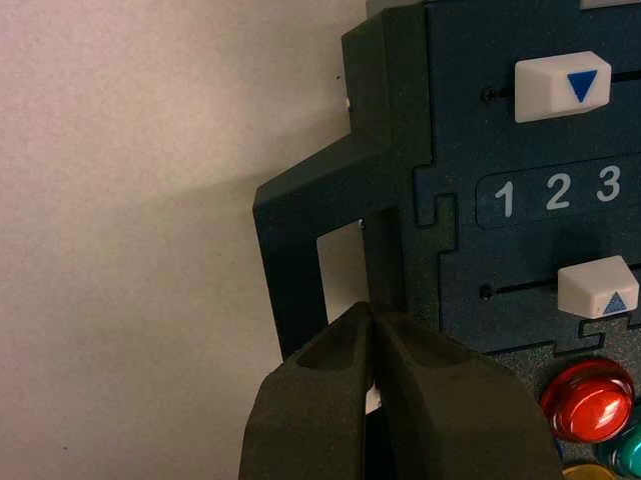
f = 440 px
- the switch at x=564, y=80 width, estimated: 1.4 cm.
